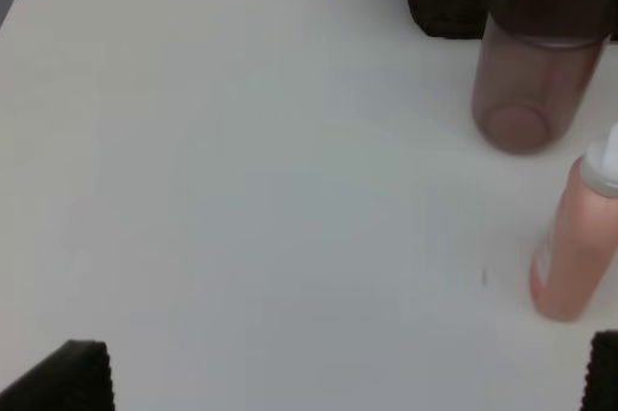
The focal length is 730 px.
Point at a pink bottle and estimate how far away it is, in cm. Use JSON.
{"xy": [586, 230], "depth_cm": 33.6}
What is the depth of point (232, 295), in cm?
41.5
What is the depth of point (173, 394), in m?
0.382
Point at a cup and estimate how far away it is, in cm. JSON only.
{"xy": [536, 55], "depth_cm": 39.4}
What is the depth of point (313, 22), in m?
0.543
